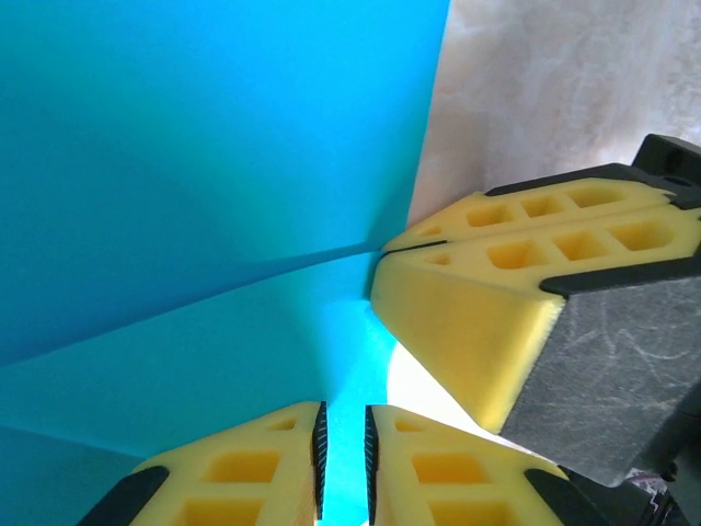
The scene depth at the paper at 198,164 is 6.7 centimetres.
The spot at 218,88 and the paper at 198,164 sit about 1.2 centimetres from each other.
The distance between the camera and the spot at 66,41 comes out to 5.1 centimetres.
Between the spot at 151,279 and the spot at 207,300, the distance is 1.1 centimetres.
The real-world distance between the spot at 532,239 and the spot at 497,134 is approximately 4.7 centimetres.
Depth-wise, the spot at 497,134 exceeds the spot at 532,239 by 3.3 centimetres.
